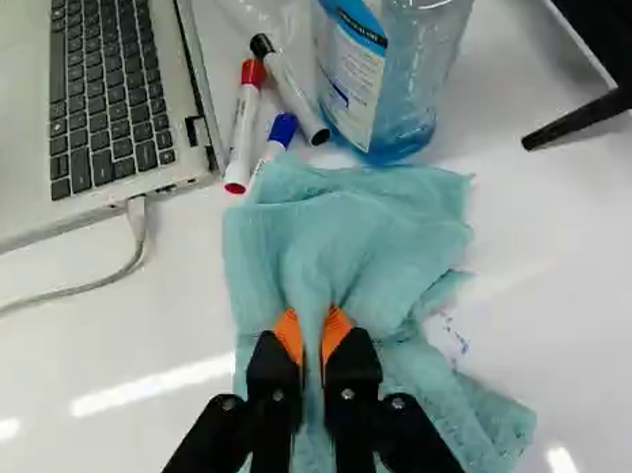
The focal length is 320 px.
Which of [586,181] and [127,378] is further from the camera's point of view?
[586,181]

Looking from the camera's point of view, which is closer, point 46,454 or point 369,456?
point 369,456

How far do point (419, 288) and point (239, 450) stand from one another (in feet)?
0.40

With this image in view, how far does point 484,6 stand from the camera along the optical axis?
11.68 inches

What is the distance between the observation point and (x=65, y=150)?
0.27 m

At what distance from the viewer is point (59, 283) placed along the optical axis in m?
0.23

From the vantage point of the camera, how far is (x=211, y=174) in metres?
0.25

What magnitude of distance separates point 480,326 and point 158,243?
22.5cm

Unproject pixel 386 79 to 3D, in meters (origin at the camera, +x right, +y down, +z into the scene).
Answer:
(0.036, -0.078, 0.172)

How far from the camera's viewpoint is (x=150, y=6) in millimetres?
324

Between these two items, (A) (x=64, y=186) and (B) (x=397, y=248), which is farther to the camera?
(A) (x=64, y=186)

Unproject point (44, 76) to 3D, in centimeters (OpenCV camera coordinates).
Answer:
(-25.0, -14.6, 30.2)

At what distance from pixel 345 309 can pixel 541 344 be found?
0.12 meters

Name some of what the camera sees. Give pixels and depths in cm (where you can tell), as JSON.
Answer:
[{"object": "open silver laptop", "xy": [18, 129], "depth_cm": 28.0}, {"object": "clear plastic bottle", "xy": [426, 8]}, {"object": "green towel", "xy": [336, 219], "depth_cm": 17.8}, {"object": "smooth pale cable", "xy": [64, 291]}]

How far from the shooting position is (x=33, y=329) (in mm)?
219

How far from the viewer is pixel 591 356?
0.18 m

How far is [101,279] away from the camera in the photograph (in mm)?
230

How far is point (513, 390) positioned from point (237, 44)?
340mm
